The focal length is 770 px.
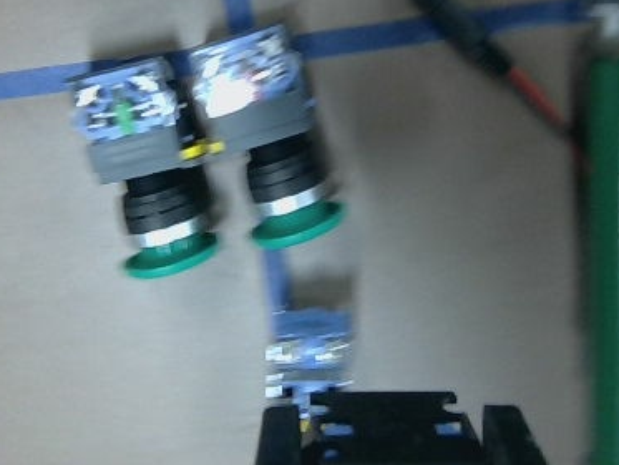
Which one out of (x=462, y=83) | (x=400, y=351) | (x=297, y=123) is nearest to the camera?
(x=297, y=123)

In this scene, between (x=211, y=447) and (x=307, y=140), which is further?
(x=211, y=447)

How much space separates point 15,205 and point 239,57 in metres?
0.116

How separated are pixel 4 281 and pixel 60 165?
2.22 inches

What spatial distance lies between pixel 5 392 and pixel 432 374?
7.24 inches

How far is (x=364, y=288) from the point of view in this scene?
1.064 ft

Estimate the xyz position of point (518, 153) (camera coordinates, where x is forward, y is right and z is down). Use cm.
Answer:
(30.2, 8.3, -3.1)

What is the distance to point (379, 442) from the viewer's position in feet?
0.499

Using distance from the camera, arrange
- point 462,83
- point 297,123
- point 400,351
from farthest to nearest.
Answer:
point 400,351 → point 462,83 → point 297,123

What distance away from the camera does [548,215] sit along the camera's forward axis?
0.312 metres

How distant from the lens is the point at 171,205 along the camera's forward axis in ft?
0.920

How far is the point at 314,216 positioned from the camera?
0.283 metres

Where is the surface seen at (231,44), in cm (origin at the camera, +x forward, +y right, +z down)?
(26.1, -2.7, -6.5)

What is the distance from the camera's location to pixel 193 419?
34.6cm

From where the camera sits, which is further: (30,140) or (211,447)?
(211,447)

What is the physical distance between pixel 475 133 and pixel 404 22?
0.052m

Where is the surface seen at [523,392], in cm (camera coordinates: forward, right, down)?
(34.2, 9.4, 7.0)

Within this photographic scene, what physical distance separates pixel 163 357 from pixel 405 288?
10.7 centimetres

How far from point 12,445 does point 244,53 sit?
0.208 metres

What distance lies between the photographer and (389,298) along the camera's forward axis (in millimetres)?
326

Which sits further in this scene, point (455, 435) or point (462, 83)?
point (462, 83)

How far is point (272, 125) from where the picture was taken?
0.268m

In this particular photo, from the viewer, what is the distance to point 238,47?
261 millimetres
